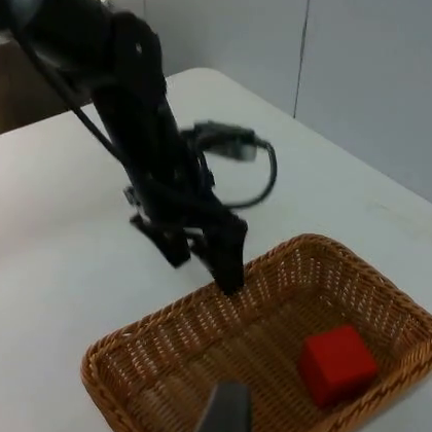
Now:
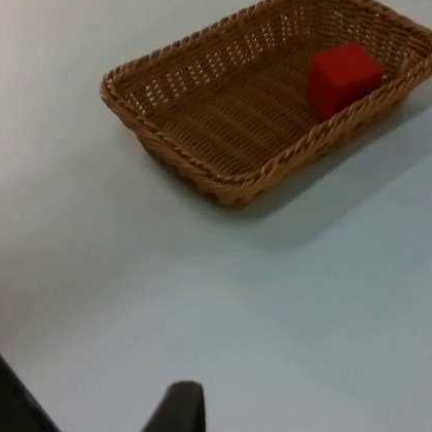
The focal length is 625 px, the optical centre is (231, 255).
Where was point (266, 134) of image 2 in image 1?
[253, 412]
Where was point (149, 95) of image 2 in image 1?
[134, 360]
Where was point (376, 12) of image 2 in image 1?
[374, 284]
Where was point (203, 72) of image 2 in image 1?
[192, 331]
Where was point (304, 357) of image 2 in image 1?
out of view
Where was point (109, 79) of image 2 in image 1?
[92, 355]
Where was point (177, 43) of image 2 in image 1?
[169, 308]
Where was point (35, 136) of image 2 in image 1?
[11, 392]
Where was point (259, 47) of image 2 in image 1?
[253, 301]
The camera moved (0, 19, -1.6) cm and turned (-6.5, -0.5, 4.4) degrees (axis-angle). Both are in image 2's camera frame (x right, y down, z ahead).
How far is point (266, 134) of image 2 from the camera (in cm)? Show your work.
Match in image 1: (253, 412)
Lens distortion: small
Without the rotation = (253, 412) rotated by (6.5, 0.5, -4.4) degrees = (267, 336)
Disparity in y = 336 − 134 = 202 px
Pixels from centre = 336 − 255 = 81 px
Depth = (focal length × move down − pixels from centre × move ahead) ÷ disparity = (625 × 19 − 81 × (-1.6)) ÷ 202 = (11875 − (-129.6)) ÷ 202 = 12004.6 ÷ 202 = 59.4 cm
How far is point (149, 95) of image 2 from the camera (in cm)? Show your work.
Match in image 1: (134, 360)
Lens distortion: small
Without the rotation = (134, 360) rotated by (6.5, 0.5, -4.4) degrees = (146, 295)
Disparity in y = 295 − 95 = 200 px
Pixels from centre = 295 − 255 = 40 px
Depth = (focal length × move down − pixels from centre × move ahead) ÷ disparity = (625 × 19 − 40 × (-1.6)) ÷ 200 = (11875 − (-64)) ÷ 200 = 11939 ÷ 200 = 59.7 cm
